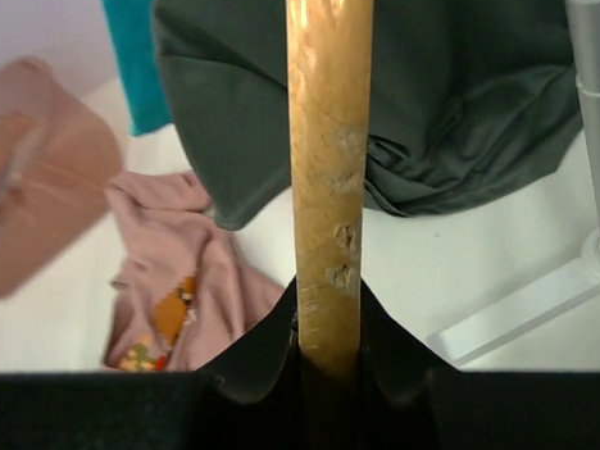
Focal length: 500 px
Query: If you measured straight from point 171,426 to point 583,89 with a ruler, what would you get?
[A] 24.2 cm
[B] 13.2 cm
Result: A
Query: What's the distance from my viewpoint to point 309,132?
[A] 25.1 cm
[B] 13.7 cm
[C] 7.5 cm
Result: C
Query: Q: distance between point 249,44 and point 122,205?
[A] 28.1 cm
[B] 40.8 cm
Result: B
